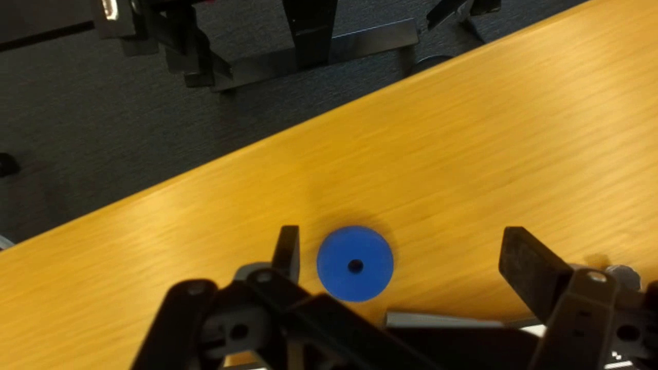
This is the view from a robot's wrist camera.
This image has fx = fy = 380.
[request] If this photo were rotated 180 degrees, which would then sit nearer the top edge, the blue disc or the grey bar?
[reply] the blue disc
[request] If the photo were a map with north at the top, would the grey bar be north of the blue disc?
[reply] yes
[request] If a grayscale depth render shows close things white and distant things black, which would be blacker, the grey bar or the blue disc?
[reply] the grey bar
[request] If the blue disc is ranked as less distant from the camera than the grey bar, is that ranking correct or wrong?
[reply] correct
